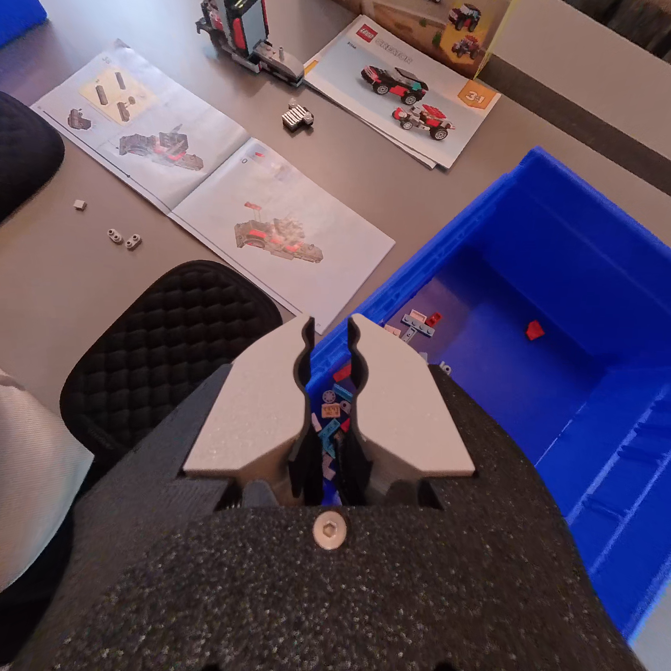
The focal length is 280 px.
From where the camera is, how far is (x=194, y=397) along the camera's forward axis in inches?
3.21

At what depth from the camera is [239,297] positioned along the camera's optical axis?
250 mm

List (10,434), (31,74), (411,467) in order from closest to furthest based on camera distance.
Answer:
(411,467), (10,434), (31,74)

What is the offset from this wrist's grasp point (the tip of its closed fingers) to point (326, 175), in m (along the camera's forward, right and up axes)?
(0.158, -0.007, 0.164)

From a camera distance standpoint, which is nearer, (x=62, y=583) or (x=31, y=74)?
(x=62, y=583)

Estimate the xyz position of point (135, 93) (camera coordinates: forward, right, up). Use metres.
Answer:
(0.308, -0.219, 0.264)

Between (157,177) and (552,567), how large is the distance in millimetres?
381

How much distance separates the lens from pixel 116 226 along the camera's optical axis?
276mm

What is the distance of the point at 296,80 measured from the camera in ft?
1.03

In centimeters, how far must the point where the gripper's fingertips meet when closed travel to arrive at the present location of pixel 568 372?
26.1

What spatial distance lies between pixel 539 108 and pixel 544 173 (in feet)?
0.75

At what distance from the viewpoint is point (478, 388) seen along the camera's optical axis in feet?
0.86

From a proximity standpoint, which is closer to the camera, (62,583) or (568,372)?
(62,583)

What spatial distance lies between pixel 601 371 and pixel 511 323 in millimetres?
95

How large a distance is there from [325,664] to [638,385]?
12.77 inches

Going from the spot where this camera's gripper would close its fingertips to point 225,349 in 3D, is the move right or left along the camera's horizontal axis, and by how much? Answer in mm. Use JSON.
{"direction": "left", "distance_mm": 92}

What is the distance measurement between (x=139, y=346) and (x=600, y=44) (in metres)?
0.66

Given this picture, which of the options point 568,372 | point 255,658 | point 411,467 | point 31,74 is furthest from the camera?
point 31,74

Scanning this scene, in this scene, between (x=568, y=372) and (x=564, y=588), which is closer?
(x=564, y=588)

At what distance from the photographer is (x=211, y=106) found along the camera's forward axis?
0.31 metres

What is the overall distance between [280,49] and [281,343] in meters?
0.37

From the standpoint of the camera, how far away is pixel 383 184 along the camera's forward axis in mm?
305

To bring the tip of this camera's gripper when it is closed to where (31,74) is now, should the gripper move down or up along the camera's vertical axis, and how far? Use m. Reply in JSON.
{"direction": "up", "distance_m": 0.274}

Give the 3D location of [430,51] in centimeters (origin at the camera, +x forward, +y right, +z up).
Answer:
(34.0, 11.5, 34.3)

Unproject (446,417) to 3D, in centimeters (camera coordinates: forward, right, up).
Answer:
(7.7, 3.0, -2.2)

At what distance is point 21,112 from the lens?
10.85 inches

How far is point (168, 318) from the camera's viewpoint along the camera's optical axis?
241mm
